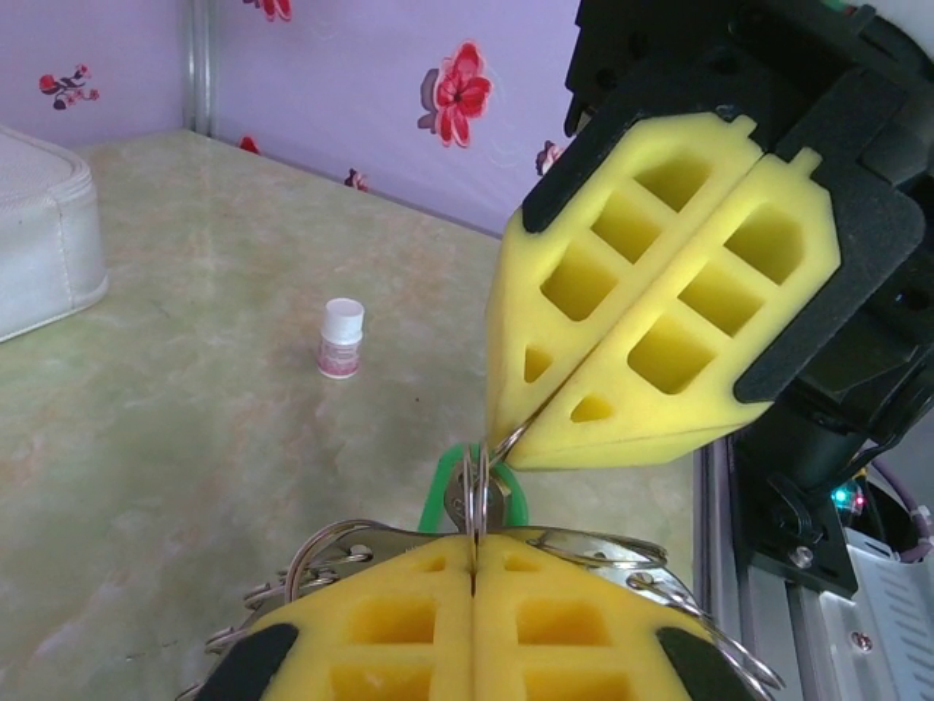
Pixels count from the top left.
[request] Would turning the camera to the left make the white box at <37, 234> drift toward the edge of the frame?
[reply] no
[request] If the image were rotated a full 360 degrees, which side would the white box at <37, 234> be on, left or right?
[reply] left
